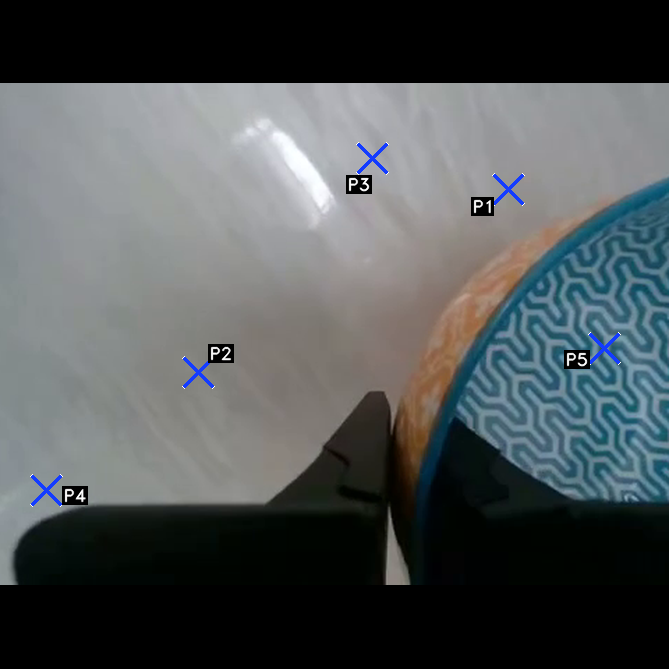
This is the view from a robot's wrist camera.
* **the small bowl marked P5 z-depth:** 12.8 cm
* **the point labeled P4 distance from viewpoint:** 11.9 cm
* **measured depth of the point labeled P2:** 12.3 cm
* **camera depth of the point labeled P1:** 13.2 cm
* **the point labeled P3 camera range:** 12.7 cm
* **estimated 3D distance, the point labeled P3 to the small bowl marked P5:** 8.7 cm
